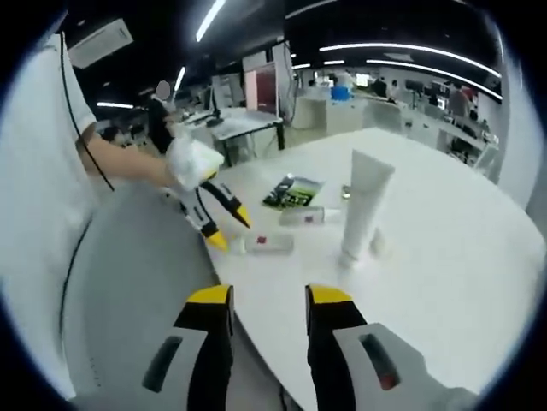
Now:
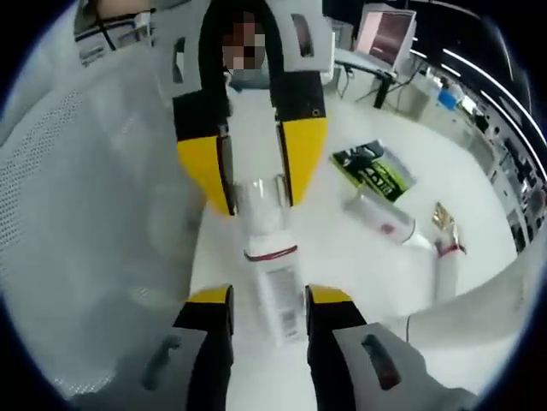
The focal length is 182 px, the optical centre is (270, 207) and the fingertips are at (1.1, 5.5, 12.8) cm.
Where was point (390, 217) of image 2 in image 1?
[308, 212]
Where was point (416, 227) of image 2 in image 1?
[326, 208]
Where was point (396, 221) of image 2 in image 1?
[313, 212]
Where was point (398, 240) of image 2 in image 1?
[318, 220]
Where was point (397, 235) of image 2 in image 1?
[316, 219]
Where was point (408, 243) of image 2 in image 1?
[326, 218]
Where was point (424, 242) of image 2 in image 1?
[338, 211]
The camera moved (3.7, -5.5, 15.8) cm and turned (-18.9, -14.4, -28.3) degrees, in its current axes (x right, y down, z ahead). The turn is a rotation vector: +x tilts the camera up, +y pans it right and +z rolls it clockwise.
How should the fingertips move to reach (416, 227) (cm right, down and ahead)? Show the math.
Match in image 1: (326, 208)
Lens distortion: too large to triangulate
Estimated depth: about 16.2 cm
Right of the camera: about 17.3 cm
Down from the camera: about 2.4 cm
From the fingertips = (right, down, depth) - fingertips = (17.3, 2.4, 16.2) - (1.1, 5.5, 12.8) = (16.2, -3.1, 3.4) cm
Between the fingers? no
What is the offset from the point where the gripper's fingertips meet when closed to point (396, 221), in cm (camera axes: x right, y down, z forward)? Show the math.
Match in image 1: (313, 212)
Lens distortion: too large to triangulate
Estimated depth: about 16.6 cm
Right of the camera: about 14.0 cm
Down from the camera: about 1.6 cm
From the fingertips = (right, down, depth) - fingertips = (14.0, 1.6, 16.6) - (1.1, 5.5, 12.8) = (12.9, -3.9, 3.8) cm
Between the fingers? no
